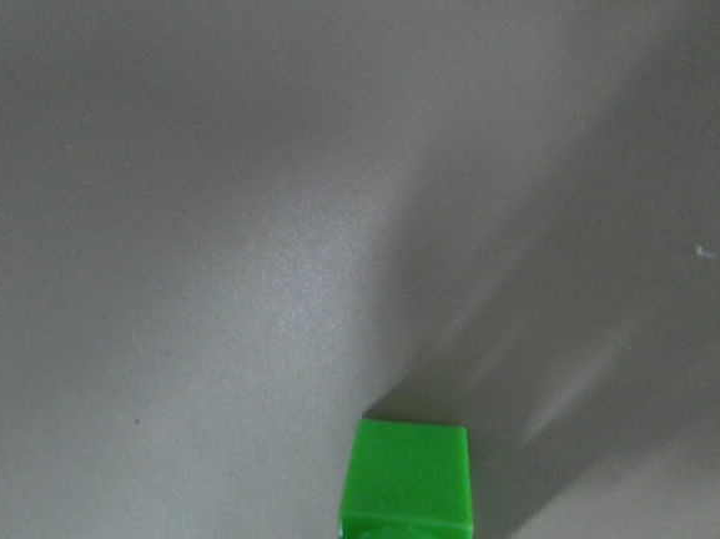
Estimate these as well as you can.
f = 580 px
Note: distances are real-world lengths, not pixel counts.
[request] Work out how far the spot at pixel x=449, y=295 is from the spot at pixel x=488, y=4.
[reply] Approx. 6.9 cm.
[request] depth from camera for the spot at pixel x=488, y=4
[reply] Approx. 12.6 cm.
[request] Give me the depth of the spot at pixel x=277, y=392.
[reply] Approx. 17.3 cm.
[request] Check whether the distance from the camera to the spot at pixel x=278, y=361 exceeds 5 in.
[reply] Yes.
